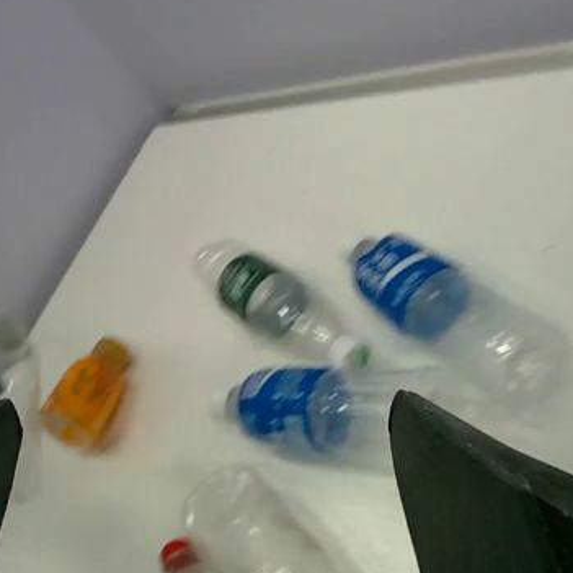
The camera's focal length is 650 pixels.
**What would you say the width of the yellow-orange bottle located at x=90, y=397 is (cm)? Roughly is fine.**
Approximately 7 centimeters

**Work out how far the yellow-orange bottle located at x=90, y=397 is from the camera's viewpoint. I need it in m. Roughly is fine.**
Approximately 0.65 meters

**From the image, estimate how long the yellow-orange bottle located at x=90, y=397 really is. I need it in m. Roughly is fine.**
Approximately 0.12 meters

